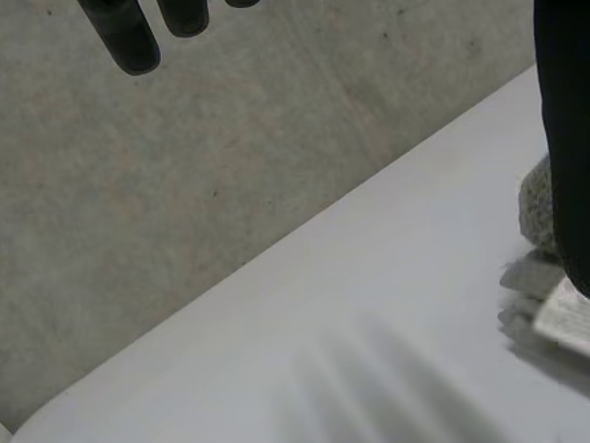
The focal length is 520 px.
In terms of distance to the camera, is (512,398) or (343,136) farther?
(343,136)

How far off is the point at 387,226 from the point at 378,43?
29.6 cm

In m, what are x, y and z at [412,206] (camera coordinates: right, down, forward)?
(0.125, -0.016, 0.544)

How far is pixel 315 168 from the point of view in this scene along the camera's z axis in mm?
705

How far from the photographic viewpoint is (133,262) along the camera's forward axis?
0.676 m

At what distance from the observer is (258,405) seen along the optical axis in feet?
1.267

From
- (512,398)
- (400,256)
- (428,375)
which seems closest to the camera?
(512,398)

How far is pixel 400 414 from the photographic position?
0.290 metres

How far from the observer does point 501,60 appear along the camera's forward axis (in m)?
0.738

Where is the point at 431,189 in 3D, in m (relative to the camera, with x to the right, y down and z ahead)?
(0.149, -0.035, 0.559)

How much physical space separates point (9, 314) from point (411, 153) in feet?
1.775

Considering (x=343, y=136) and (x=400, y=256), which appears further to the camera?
(x=343, y=136)

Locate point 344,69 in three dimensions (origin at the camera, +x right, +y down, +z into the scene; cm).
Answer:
(6.7, -20.4, 69.1)

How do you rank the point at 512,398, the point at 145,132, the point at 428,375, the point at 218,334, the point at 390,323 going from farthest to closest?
the point at 145,132 > the point at 218,334 > the point at 390,323 > the point at 428,375 > the point at 512,398

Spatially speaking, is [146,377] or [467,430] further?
[146,377]

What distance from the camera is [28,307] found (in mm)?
659

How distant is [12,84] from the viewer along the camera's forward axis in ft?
2.012

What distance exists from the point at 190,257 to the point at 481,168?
379 millimetres

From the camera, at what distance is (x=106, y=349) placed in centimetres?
68.6

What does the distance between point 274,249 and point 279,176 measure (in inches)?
3.81

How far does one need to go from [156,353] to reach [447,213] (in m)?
0.358

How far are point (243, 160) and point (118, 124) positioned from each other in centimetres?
15.5

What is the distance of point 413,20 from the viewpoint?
27.52 inches
